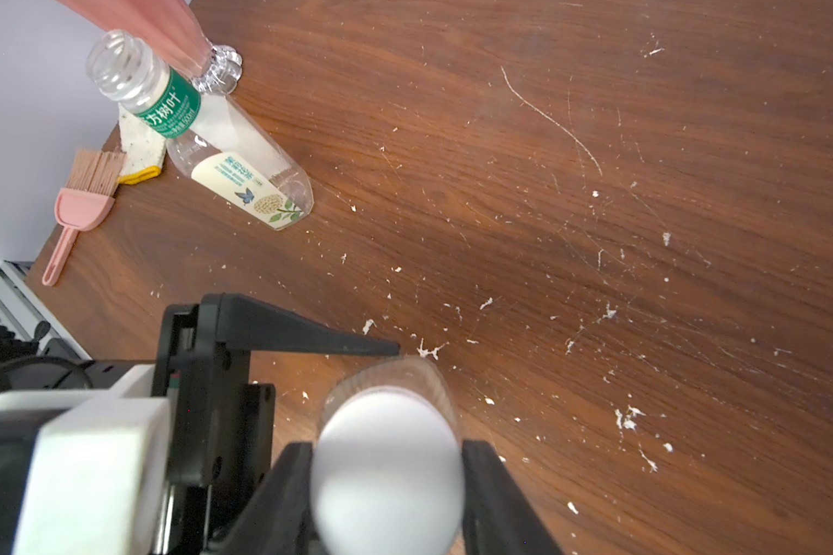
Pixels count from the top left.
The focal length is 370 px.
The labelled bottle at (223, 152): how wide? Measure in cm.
about 6.5 centimetres
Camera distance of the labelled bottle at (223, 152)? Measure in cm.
about 28.8 centimetres
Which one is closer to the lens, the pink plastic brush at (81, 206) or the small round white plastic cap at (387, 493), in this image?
the small round white plastic cap
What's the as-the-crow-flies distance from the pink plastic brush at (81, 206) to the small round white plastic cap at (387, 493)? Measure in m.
about 0.606 metres
